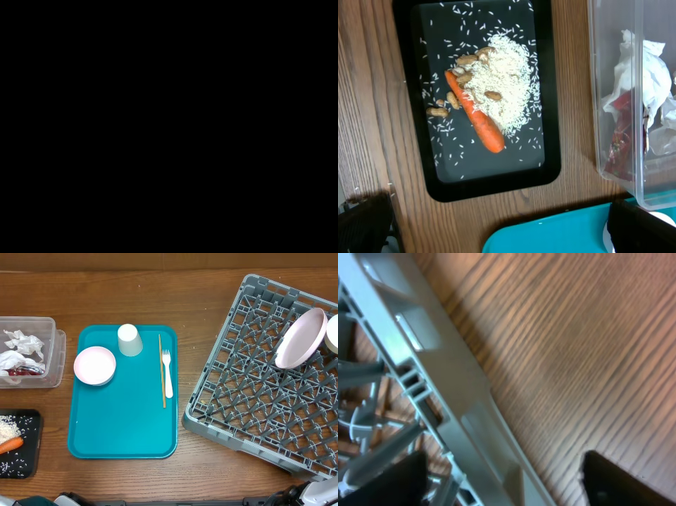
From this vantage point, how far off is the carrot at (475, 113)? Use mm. About 301 mm from the camera.
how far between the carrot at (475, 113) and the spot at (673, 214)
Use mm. I'd say 408 mm.
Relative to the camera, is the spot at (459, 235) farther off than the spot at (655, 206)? Yes
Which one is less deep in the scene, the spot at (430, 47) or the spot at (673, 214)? Pretty sure it's the spot at (430, 47).
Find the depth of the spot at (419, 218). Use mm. 338 mm.
